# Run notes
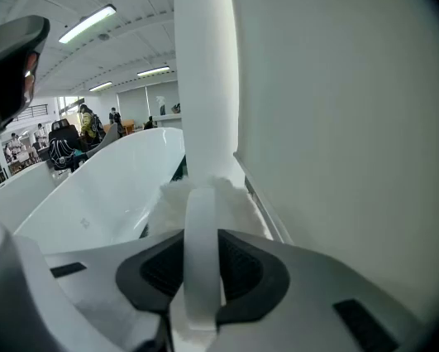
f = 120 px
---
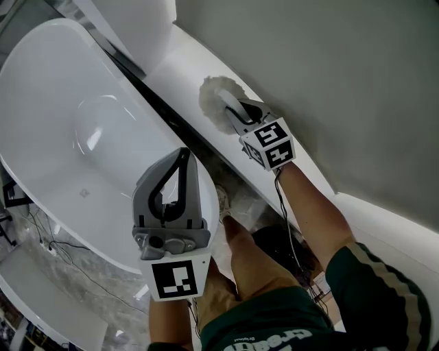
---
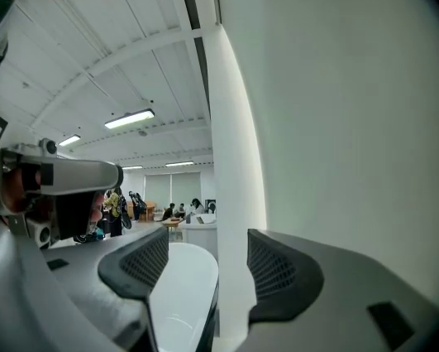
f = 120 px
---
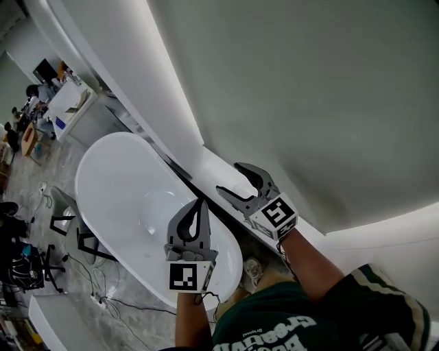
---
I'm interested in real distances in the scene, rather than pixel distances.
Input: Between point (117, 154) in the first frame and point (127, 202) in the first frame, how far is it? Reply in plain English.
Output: ~33.4 centimetres
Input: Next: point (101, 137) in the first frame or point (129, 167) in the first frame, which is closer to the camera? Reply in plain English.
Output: Point (129, 167) in the first frame is closer.
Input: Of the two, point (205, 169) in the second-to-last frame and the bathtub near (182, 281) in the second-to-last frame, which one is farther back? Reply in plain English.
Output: I'd go with point (205, 169) in the second-to-last frame.
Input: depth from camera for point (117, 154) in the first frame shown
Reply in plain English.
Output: It's about 69.9 centimetres away.
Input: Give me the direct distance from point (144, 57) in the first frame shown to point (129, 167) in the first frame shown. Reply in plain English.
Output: 397.4 centimetres or so.
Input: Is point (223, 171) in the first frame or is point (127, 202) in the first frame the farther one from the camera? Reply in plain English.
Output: The more distant is point (127, 202) in the first frame.
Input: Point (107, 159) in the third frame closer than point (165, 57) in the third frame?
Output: No
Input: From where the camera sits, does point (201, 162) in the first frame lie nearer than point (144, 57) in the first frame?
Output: Yes
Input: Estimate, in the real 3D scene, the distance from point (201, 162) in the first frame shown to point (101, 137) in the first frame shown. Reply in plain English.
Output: Roughly 310.0 centimetres.
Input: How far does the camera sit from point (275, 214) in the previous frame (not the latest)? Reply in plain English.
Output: Looks like 32.2 centimetres.
